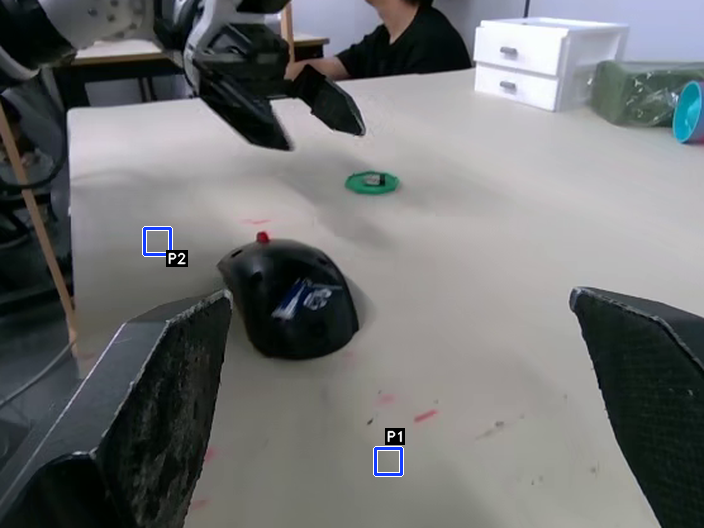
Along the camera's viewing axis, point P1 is 0.194 metres out.
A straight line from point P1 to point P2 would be 0.253 metres long.
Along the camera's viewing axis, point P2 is 0.369 metres out.
